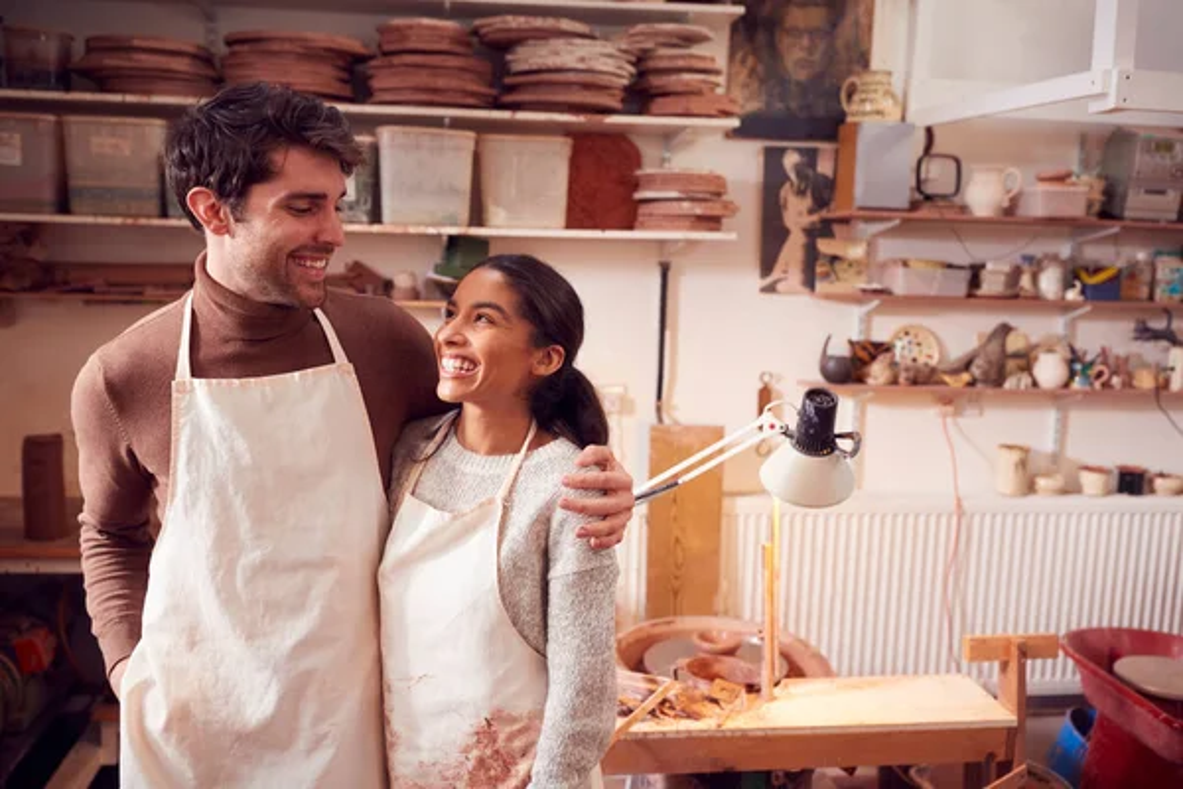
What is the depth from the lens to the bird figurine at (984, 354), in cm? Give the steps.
Edges: (941, 368), (1005, 368)
True size across the view ~ 26.1 cm
Size in pixels = 1005 - 941 = 64 px
Focal length ~ 950 px
Distance from the camera = focal length * true size / size in pixels = 950 * 26.1 / 64 = 387.4 cm
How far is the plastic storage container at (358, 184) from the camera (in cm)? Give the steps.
Edges: (363, 134), (358, 223)
True size across the view ~ 30.1 cm
Size in pixels = sqrt((363 - 358)**2 + (223 - 134)**2) = 89 px
Distance from the camera = focal length * true size / size in pixels = 950 * 30.1 / 89 = 321.3 cm
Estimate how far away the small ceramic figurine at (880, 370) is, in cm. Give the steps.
Edges: (883, 352), (883, 386)
True size across the view ~ 13.3 cm
Size in pixels = 386 - 352 = 34 px
Distance from the camera = focal length * true size / size in pixels = 950 * 13.3 / 34 = 371.6 cm
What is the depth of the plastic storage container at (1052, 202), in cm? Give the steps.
Edges: (1017, 198), (1088, 203)
True size across the view ~ 27.1 cm
Size in pixels = sqrt((1088 - 1017)**2 + (203 - 198)**2) = 71 px
Distance from the camera = focal length * true size / size in pixels = 950 * 27.1 / 71 = 362.6 cm
